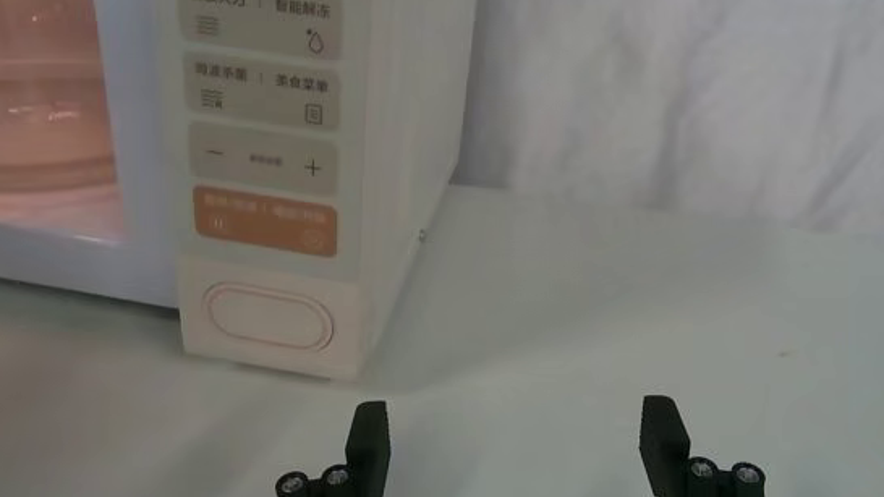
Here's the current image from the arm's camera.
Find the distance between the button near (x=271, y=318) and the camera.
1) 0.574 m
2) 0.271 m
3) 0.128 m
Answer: 2)
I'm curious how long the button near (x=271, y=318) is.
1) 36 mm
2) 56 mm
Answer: 2)
